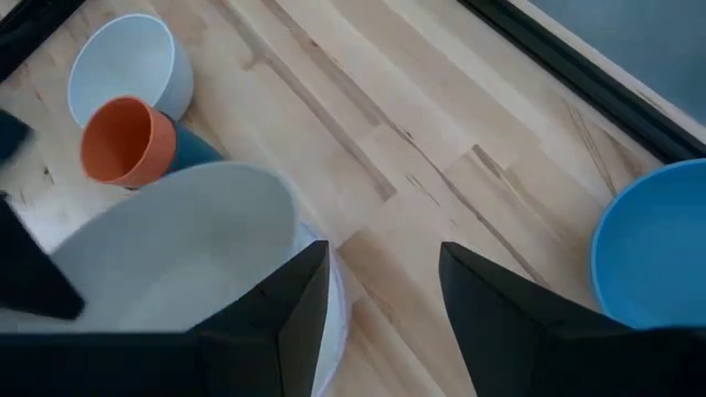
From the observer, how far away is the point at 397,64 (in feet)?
1.28

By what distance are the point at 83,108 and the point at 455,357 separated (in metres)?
0.50

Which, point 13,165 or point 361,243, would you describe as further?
point 13,165

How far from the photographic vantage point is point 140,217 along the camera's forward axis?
26.8 centimetres

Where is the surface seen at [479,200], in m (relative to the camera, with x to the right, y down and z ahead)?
(0.119, 0.000, 0.339)

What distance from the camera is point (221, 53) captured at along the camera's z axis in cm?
46.4

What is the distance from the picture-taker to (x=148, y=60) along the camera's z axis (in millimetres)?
453

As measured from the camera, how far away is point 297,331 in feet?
0.22

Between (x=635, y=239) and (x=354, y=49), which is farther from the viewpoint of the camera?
(x=354, y=49)

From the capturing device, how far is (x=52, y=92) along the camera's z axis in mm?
540

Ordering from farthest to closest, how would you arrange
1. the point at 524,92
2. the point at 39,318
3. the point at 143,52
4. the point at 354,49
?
the point at 143,52 → the point at 354,49 → the point at 524,92 → the point at 39,318

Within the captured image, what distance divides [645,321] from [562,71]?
22.6 cm

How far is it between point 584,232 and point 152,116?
382 mm

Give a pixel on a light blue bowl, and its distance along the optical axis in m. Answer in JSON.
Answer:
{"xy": [653, 254], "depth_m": 0.290}

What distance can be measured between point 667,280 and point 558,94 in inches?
7.22

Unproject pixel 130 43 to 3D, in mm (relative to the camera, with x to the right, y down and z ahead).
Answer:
(-278, -196, 441)

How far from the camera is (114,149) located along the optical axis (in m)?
0.33

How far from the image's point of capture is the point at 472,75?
0.36m
